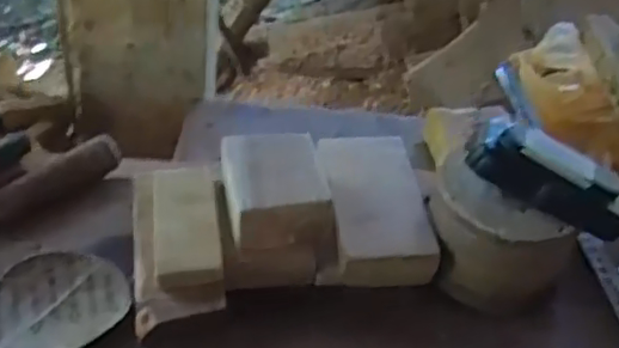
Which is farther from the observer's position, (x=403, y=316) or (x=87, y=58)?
(x=87, y=58)

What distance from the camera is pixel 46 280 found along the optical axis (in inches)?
18.62

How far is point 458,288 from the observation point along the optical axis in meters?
0.492

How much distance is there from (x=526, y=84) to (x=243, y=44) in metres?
1.918

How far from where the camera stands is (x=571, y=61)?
0.779m

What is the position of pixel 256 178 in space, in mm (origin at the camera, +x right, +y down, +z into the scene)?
(-35, 3, 464)

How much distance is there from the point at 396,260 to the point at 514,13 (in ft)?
4.896

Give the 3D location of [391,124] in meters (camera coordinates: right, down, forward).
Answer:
(0.092, -0.055, 0.801)

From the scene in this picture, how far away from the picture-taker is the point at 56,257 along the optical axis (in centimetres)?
48.5

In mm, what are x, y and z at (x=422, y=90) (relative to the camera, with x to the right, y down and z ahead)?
(270, -200, 1712)

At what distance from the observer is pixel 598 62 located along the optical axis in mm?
731

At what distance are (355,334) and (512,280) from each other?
0.363ft

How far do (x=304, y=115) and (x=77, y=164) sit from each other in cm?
32.2

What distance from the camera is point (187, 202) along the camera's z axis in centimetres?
49.6

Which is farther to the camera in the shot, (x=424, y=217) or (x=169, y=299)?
(x=424, y=217)

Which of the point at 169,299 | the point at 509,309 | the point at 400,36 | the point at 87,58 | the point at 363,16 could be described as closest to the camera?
the point at 169,299

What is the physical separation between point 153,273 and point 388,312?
0.560ft

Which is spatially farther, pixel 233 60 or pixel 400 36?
pixel 233 60

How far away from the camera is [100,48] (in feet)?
2.506

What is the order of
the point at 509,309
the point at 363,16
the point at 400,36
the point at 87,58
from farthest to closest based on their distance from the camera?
the point at 363,16
the point at 400,36
the point at 87,58
the point at 509,309

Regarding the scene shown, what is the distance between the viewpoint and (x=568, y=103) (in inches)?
27.45

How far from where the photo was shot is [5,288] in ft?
1.515

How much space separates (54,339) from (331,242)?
7.55 inches
